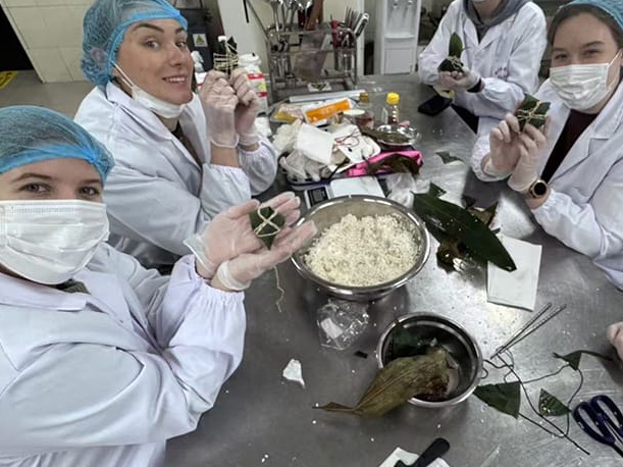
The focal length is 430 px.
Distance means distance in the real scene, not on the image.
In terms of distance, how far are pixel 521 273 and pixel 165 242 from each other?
3.96 feet

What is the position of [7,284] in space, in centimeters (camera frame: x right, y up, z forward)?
(-60, -11, 101)

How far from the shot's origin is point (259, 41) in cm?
441

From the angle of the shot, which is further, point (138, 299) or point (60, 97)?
point (60, 97)

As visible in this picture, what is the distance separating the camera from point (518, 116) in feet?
4.84

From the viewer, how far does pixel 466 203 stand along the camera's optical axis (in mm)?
1610

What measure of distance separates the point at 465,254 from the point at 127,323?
1.00 meters

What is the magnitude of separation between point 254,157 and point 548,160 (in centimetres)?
131

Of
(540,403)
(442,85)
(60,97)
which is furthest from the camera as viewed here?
(60,97)

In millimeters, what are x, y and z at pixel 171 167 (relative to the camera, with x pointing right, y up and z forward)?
(-502, 247, 1767)

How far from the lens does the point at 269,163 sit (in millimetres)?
1890

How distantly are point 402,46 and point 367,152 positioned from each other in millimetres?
2925

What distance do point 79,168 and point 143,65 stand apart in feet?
2.30

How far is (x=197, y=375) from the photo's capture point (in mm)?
1041

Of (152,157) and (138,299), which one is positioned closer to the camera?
(138,299)

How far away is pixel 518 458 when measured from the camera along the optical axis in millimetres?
901

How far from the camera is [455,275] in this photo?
1.33 meters

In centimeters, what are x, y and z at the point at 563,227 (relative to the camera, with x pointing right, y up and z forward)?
(88, 2, 138)

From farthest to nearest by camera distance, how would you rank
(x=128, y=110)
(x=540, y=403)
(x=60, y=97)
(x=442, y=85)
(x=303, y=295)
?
1. (x=60, y=97)
2. (x=442, y=85)
3. (x=128, y=110)
4. (x=303, y=295)
5. (x=540, y=403)

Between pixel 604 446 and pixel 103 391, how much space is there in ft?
3.59

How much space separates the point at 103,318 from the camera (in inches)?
42.4

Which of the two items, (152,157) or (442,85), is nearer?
(152,157)

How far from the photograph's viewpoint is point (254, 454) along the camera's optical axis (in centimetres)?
99
